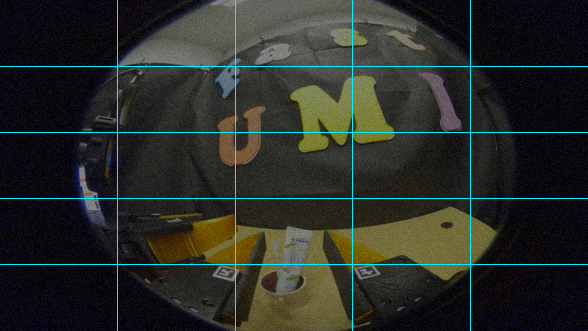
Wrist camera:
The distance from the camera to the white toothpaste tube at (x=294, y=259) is 196 mm.
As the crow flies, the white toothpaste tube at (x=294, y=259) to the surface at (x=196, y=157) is 846 mm.
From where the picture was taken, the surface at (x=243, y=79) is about 675 mm away.
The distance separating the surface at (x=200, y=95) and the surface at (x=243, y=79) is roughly 413 mm.
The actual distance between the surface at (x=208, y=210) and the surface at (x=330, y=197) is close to 701 mm.
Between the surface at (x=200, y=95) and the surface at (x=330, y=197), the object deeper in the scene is the surface at (x=200, y=95).
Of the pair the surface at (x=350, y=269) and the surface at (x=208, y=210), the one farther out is the surface at (x=208, y=210).
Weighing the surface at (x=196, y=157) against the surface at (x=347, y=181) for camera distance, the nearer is the surface at (x=347, y=181).
